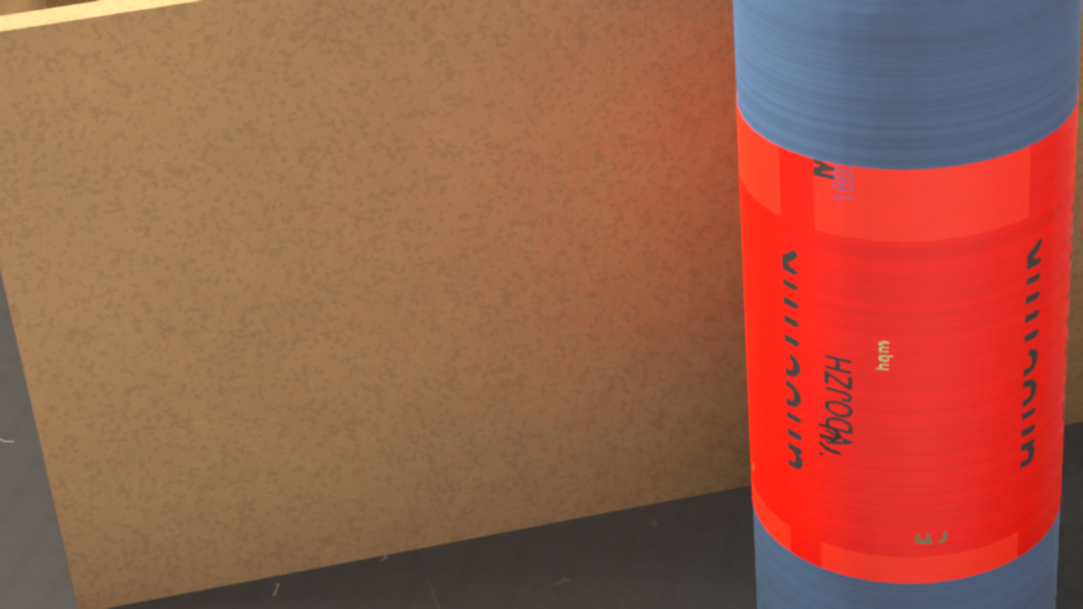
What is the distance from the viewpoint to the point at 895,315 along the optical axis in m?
0.51

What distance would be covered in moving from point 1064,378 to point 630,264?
0.12 m

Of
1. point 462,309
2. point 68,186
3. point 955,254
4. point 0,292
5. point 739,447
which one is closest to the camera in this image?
point 955,254

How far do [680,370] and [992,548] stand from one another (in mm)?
116

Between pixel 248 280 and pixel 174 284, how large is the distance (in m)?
0.02

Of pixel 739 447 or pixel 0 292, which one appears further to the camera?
pixel 0 292

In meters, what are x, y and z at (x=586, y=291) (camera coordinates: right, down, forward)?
(0.012, -0.003, 0.607)

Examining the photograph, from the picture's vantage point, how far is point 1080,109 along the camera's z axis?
24.07 inches

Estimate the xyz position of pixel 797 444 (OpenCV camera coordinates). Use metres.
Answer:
(0.060, 0.033, 0.537)

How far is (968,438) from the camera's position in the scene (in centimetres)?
52.2

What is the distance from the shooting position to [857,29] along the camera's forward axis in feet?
1.55

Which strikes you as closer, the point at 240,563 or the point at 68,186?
the point at 68,186

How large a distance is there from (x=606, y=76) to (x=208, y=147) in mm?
101

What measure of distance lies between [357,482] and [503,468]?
4.0 cm

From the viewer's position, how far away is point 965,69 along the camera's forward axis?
47.5 cm

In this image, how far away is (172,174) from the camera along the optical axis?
0.56 metres

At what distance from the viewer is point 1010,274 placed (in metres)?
0.50

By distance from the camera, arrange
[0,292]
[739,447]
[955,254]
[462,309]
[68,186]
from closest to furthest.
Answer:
1. [955,254]
2. [68,186]
3. [462,309]
4. [739,447]
5. [0,292]

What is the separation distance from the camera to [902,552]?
21.15 inches

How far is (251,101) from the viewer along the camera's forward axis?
0.56 m

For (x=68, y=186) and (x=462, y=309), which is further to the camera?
(x=462, y=309)

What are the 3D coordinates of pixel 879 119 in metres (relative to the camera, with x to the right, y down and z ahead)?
(0.071, -0.039, 0.481)

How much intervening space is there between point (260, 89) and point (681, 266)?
0.12m
